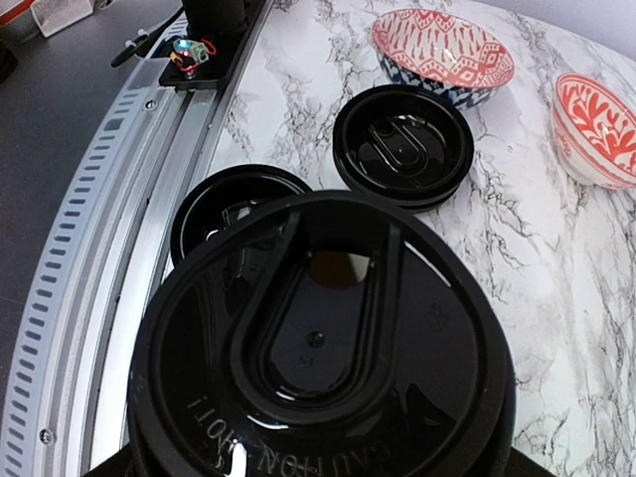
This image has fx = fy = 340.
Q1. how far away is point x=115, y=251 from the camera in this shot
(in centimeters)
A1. About 21.1 centimeters.

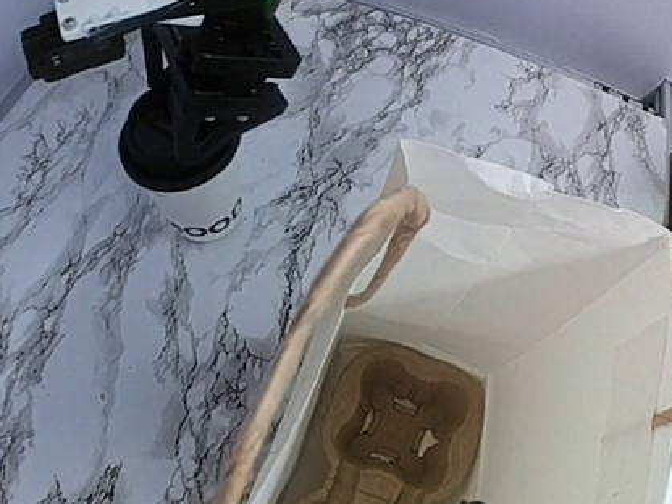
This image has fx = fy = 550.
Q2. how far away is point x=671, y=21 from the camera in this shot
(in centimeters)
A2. About 52.6 centimeters.

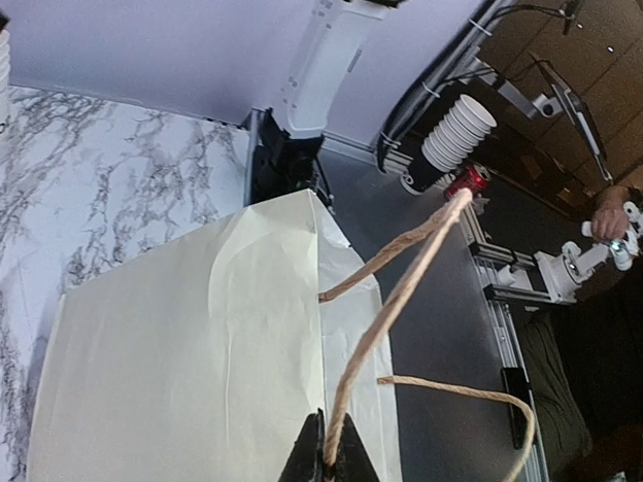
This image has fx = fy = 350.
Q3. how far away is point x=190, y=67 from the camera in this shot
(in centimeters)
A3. About 56.0 centimeters.

